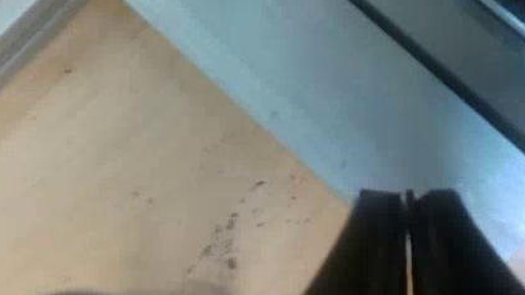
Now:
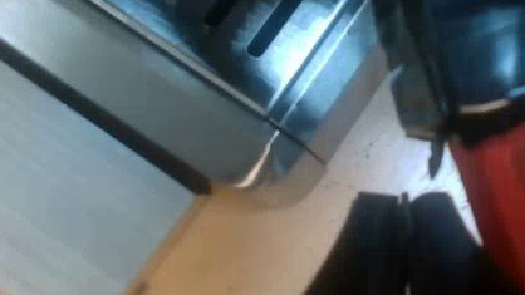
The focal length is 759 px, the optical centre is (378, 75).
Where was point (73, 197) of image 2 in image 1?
[460, 175]
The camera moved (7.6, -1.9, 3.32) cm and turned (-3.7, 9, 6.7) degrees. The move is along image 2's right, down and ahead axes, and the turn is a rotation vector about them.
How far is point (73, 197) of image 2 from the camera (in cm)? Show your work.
Same point in image 1: (460, 175)
Lens distortion: small
Corrected for the turn = (460, 175) rotated by (3.7, -9, -6.7) degrees = (349, 122)
Parallax in x = 349 - 73 = 276 px
Pixels from centre = 349 - 378 = -29 px
Depth = (focal length * move right - pixels from centre * move ahead) / parallax = (759 * 7.6 - (-29) * 3.32) / 276 = (5768.4 - (-96.28)) / 276 = 5864.68 / 276 = 21.2 cm
